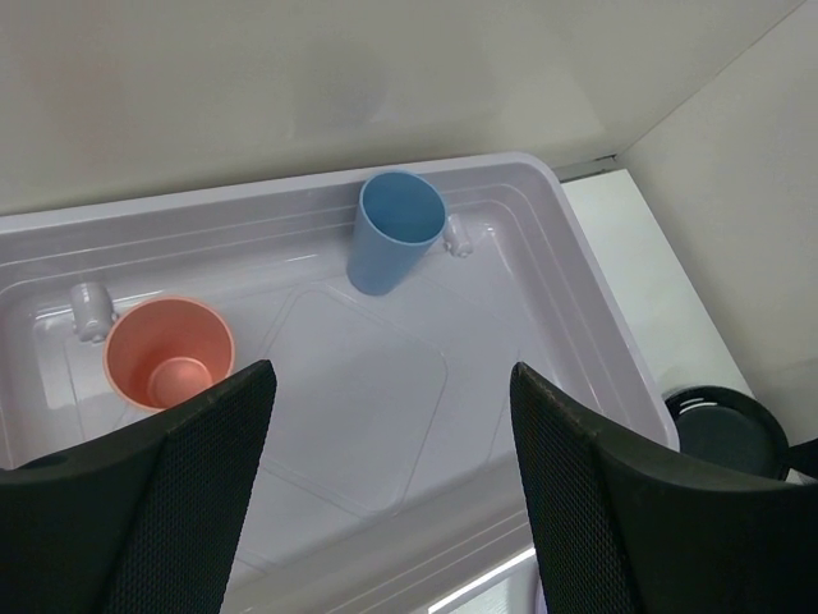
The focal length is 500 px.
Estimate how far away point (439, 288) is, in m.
0.61
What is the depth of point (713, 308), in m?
0.78
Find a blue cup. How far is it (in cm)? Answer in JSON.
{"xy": [401, 211], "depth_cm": 52.2}
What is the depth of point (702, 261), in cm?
78.0
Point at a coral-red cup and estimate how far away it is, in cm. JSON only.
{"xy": [171, 348], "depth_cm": 45.0}
